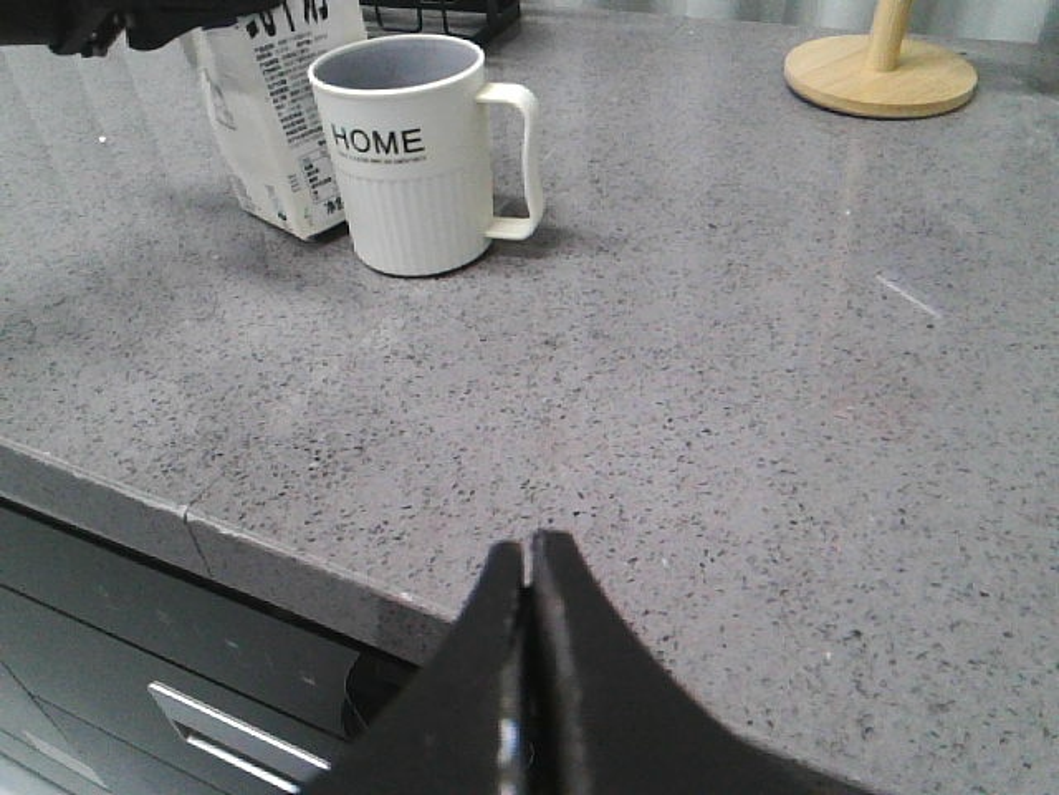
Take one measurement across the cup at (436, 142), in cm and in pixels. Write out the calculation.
True size: about 11.5 cm
Edges: (409, 35), (467, 261)
Size in pixels = sqrt((467 - 409)^2 + (261 - 35)^2) = 233 px
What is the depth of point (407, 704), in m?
0.074
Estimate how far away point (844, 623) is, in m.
0.253
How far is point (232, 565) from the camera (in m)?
0.308
